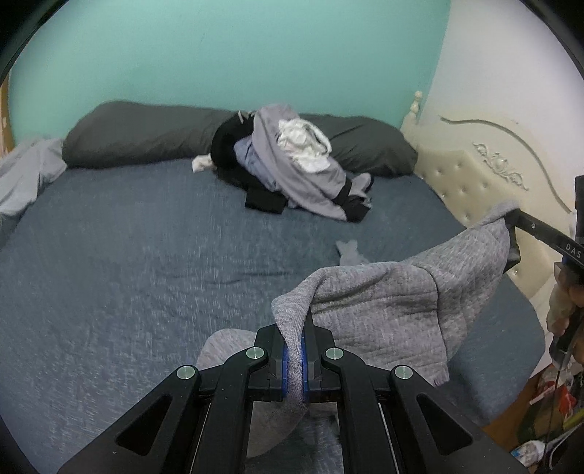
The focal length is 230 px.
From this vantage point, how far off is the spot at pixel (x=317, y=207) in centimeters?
68.3cm

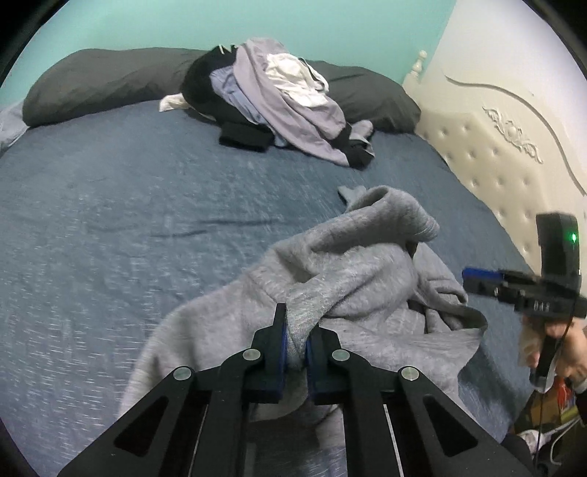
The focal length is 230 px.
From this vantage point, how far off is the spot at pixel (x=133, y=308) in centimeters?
18.8cm

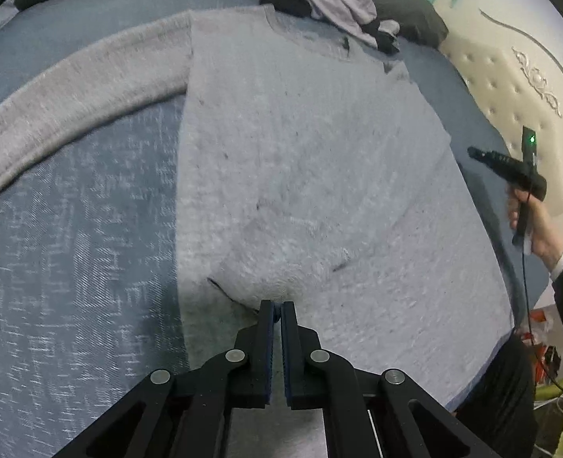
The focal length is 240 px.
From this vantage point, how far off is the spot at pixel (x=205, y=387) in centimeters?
5.8cm

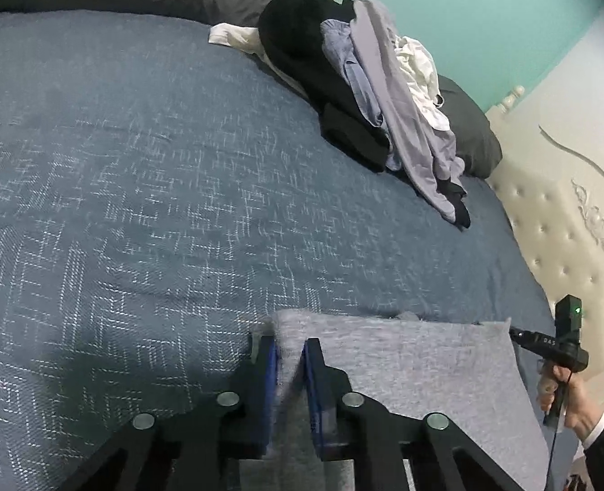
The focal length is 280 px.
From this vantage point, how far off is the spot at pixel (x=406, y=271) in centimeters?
28.5cm

